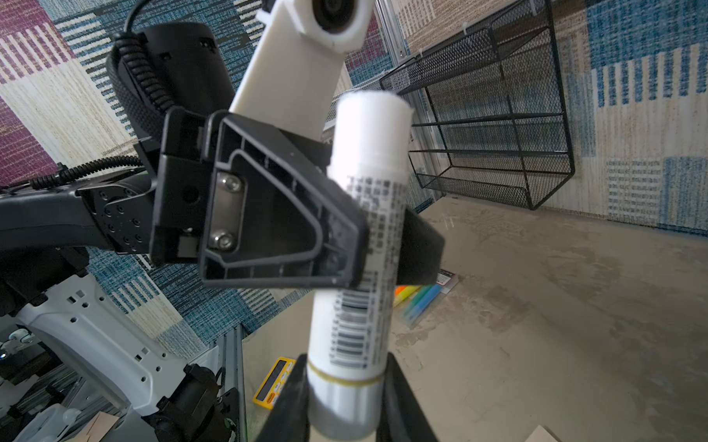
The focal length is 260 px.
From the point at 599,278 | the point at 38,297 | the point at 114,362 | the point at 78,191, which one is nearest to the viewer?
the point at 78,191

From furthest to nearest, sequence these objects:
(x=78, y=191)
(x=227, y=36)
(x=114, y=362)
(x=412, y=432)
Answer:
1. (x=227, y=36)
2. (x=114, y=362)
3. (x=78, y=191)
4. (x=412, y=432)

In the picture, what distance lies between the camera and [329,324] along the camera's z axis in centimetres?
7.4

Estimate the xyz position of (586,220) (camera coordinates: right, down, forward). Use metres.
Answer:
(0.446, -0.002, 0.523)

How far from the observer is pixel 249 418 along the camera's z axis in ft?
1.501

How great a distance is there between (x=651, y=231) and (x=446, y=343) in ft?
1.241

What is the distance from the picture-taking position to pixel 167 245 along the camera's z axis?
4.37 inches

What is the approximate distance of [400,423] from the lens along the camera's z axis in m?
0.064

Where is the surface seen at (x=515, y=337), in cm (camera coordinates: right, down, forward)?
(23.2, 15.8, 38.9)

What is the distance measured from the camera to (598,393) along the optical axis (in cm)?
30.1

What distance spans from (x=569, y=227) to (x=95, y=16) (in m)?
0.993

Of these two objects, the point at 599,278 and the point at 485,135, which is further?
the point at 485,135

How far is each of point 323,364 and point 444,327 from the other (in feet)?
1.413

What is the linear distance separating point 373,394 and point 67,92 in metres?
0.759

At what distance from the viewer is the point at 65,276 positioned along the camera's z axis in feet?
1.030

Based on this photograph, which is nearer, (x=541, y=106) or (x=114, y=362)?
(x=114, y=362)

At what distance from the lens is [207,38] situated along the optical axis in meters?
0.165

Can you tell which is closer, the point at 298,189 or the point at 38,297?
the point at 298,189

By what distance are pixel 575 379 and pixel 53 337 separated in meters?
0.620

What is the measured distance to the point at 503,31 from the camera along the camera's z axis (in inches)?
18.43

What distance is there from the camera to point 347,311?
7.3 cm

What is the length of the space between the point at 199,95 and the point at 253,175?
101 millimetres

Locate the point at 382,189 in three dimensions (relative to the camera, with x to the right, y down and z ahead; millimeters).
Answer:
(7, -8, 70)
